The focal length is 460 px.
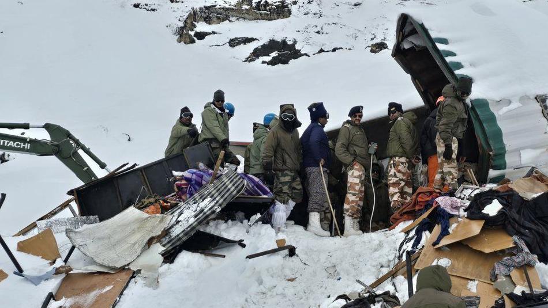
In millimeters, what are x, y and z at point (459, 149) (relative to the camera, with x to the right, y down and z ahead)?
(2826, -70, 6984)

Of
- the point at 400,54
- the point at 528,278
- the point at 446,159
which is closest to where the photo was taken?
the point at 528,278

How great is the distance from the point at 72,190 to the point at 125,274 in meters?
2.11

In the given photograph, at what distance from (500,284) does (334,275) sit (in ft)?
5.95

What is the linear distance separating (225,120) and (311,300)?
370 centimetres

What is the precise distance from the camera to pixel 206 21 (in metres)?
23.1

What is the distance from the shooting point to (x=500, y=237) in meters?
4.67

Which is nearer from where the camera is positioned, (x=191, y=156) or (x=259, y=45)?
(x=191, y=156)

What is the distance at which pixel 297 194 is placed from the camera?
22.4 ft

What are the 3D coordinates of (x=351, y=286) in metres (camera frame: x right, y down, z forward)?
(0.84, 1.44, 4.98)

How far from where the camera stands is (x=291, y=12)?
23.2m

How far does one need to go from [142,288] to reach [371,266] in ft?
8.29

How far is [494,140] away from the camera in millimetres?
6590

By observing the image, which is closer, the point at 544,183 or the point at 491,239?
the point at 491,239

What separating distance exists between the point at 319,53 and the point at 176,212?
57.1 feet

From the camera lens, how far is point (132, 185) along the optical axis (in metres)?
7.11

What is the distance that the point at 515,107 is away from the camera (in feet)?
22.0

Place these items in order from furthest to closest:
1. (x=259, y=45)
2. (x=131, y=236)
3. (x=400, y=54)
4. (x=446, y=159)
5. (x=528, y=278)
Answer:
(x=259, y=45)
(x=400, y=54)
(x=446, y=159)
(x=131, y=236)
(x=528, y=278)

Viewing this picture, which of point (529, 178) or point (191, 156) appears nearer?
point (529, 178)

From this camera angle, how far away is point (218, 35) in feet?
74.8

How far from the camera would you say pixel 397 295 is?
14.5 ft

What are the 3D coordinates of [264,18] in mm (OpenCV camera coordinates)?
(-477, -6789, 22953)

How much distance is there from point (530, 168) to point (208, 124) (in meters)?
4.84
